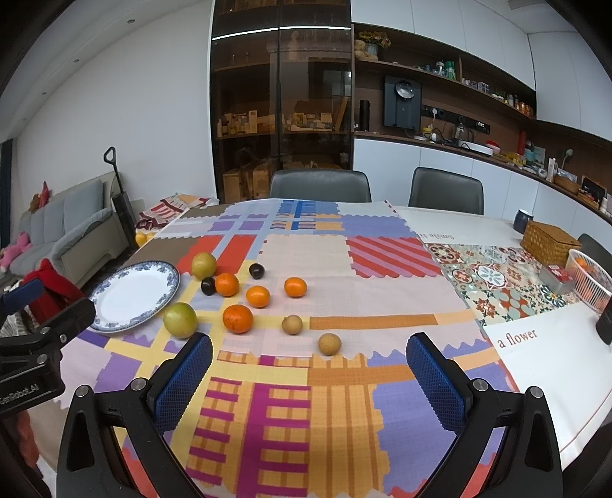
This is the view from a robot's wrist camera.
How far does the spot at pixel (179,439) sit from the spot at pixel (137,133)?
1) 2162 millimetres
2) 1025 millimetres
3) 486 millimetres
4) 230 millimetres
Answer: 1) 2162 millimetres
How far away does the spot at pixel (251,418) sit from the point where this was shot?
1) 439 millimetres
2) 200 millimetres
Answer: 2) 200 millimetres
farther from camera: the spot at pixel (167,319) than the spot at pixel (484,259)?
1) No
2) Yes
Answer: 1) No
What depth would a depth sensor at the camera report for the spot at pixel (226,322)?
1) 80 millimetres
2) 287 millimetres
3) 151 millimetres
Answer: 2) 287 millimetres
300 millimetres: is the spot at pixel (179,439) farther than that from the camera?
1) No
2) Yes
Answer: 1) No
